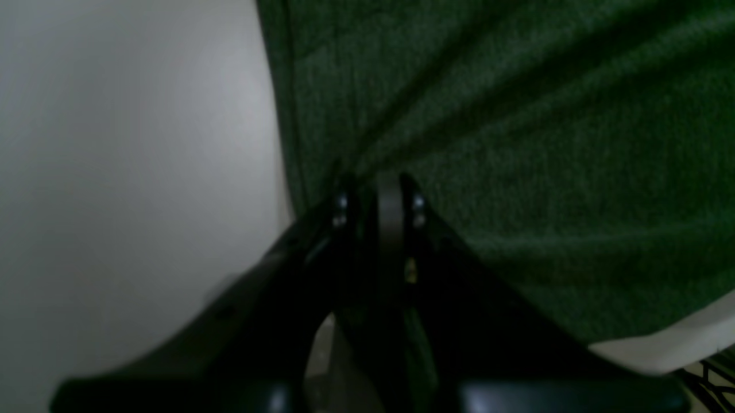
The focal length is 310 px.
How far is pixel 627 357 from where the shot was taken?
0.130 m

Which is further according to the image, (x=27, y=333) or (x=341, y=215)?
(x=27, y=333)

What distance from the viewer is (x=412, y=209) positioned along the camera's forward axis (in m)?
0.095

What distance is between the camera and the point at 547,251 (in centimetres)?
12.7

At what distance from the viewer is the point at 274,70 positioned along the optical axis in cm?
11.2

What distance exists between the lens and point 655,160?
0.122 meters

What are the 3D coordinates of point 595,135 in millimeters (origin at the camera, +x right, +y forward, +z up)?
(89, 123, 30)

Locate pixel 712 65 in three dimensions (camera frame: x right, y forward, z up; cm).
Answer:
(13.0, 11.6, 5.5)

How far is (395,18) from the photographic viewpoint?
0.115 metres

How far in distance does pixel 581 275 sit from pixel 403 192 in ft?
0.291

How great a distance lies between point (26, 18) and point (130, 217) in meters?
0.085

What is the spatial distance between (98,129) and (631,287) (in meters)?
0.221

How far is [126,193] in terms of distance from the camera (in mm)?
120

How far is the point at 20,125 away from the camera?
119mm

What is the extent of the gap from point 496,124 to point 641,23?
0.206 ft

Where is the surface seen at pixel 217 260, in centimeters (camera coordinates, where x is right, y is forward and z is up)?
(-6.0, 12.0, -1.9)

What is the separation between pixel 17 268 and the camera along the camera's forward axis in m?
0.127

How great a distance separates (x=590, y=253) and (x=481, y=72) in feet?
0.280

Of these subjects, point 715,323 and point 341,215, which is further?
point 715,323

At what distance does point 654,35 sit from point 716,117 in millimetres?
41
